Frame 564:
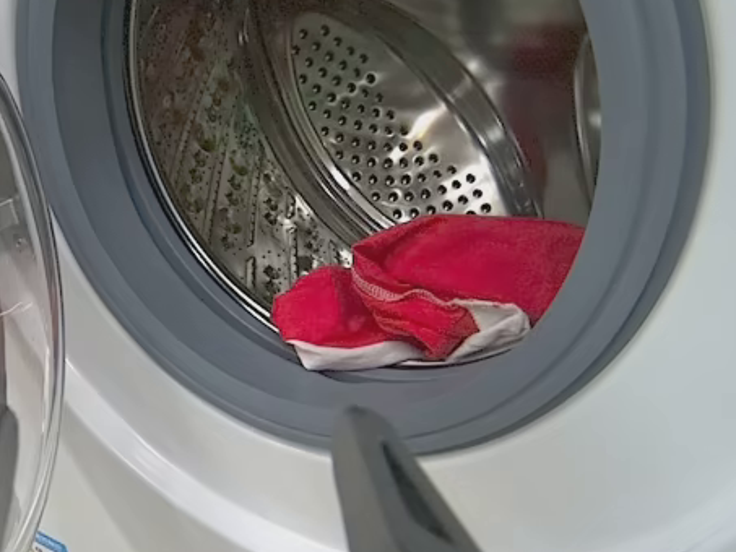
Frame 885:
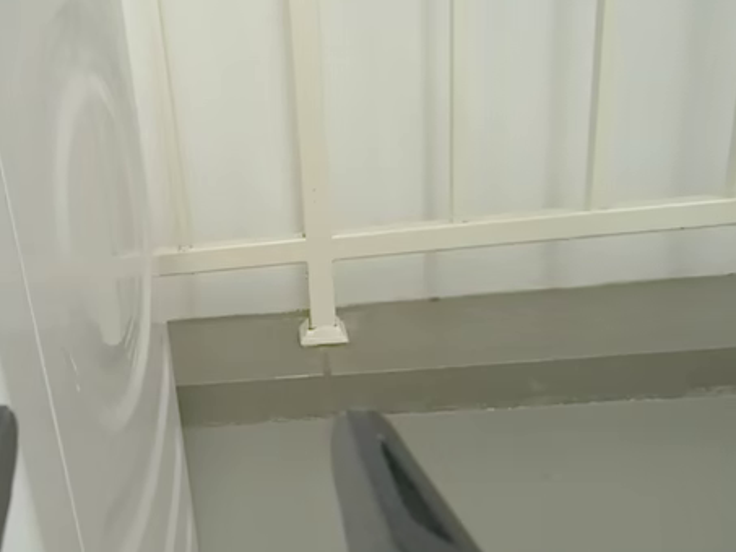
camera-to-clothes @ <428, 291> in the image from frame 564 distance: 45.5 cm
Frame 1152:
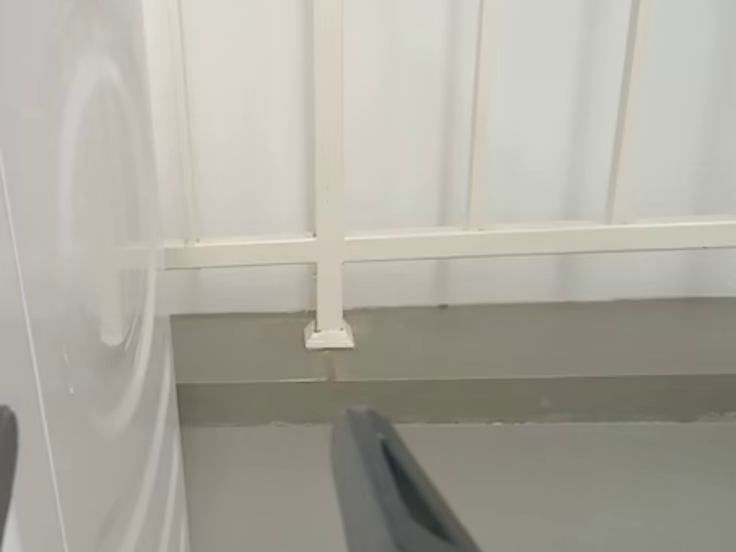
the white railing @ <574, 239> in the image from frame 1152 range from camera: 118.5 cm
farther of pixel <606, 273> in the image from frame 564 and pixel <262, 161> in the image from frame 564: pixel <262, 161> in the image from frame 564
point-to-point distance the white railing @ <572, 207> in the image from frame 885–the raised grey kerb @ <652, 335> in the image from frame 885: 22.3 cm
